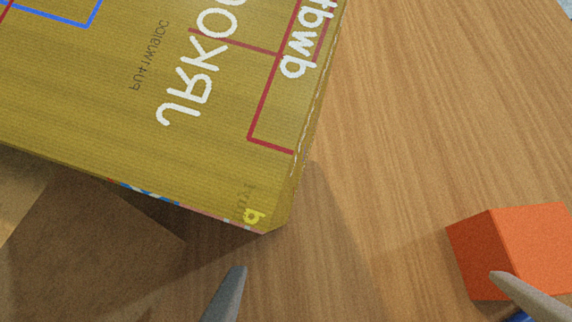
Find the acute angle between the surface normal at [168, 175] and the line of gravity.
15 deg
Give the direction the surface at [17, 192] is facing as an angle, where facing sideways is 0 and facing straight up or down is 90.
90 deg
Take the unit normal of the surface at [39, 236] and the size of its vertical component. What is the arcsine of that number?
0 deg
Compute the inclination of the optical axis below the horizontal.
64 deg
